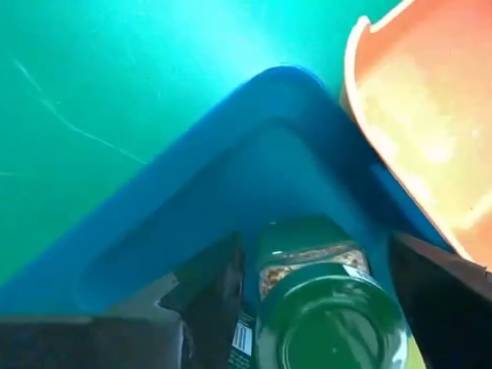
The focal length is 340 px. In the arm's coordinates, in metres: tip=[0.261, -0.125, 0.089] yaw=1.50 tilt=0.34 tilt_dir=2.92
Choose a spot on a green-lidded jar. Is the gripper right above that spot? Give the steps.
Green-lidded jar: at (330, 314)
Going straight down, the gripper lands at: (295, 212)
Offset right in the image ≈ 0.002 m
Offset up in the image ≈ -0.019 m
Image right, in the arm's axes = (cos(yaw), sin(yaw)) = (cos(1.50), sin(1.50)) = (0.071, 0.997)
Image up, in the arm's axes = (-sin(yaw), cos(yaw)) = (-0.997, 0.071)
Move = offset right * image right + offset up * image up = 0.002 * (0.071, 0.997) + (-0.019) * (-0.997, 0.071) = (0.019, 0.001) m
Target = tip + move = (0.261, -0.125) + (0.019, 0.001) = (0.280, -0.124) m
Length of the move = sqrt(0.019^2 + 0.001^2) = 0.019 m
Lined up (within 0.02 m)? 0.019 < 0.02, so yes
